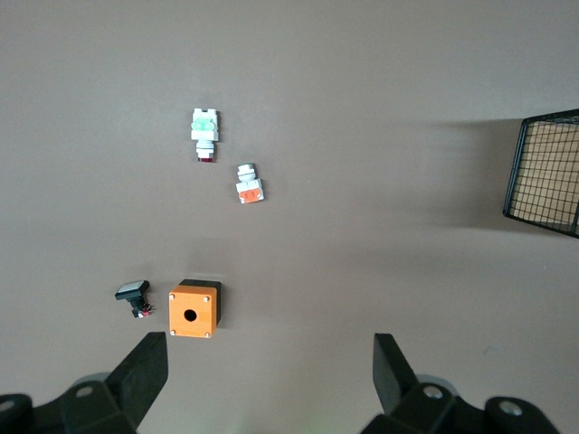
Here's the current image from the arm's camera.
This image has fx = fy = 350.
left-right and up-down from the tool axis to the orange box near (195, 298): left: 14.9 cm and down: 10.1 cm
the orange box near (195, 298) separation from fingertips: 44.0 cm
